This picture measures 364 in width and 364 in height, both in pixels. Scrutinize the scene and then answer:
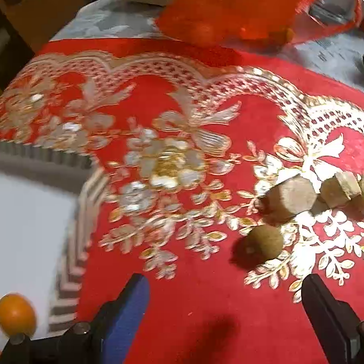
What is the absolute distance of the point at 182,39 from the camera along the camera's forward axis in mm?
259

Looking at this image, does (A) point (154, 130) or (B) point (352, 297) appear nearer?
(B) point (352, 297)

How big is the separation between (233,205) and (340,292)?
0.349 feet

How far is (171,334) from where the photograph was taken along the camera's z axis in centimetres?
14.0

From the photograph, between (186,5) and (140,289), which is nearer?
(140,289)

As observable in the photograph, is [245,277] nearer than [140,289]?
No

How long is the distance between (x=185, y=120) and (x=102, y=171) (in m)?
0.09

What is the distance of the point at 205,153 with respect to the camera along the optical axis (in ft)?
0.64

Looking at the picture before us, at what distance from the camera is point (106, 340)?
68mm

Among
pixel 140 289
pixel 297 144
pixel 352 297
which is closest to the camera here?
pixel 140 289

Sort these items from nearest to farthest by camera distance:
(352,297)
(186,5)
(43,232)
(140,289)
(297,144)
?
(140,289) < (352,297) < (43,232) < (297,144) < (186,5)

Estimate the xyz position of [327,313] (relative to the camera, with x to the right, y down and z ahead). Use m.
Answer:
(0.053, 0.048, 0.070)

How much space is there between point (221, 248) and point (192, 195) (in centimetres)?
4.4

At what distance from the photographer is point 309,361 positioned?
0.12 m

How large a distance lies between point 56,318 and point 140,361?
0.06 m

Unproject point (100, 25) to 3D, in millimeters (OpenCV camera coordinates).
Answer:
(-137, -245, 314)

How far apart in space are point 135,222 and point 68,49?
276 mm

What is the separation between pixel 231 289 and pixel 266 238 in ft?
0.14

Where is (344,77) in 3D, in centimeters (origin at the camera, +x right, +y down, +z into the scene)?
(20.4, -14.7, 25.3)

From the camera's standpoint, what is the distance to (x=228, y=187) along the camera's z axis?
183mm

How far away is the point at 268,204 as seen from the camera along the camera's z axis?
175 millimetres

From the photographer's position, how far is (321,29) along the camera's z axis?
23.4 centimetres

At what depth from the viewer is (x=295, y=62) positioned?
261mm
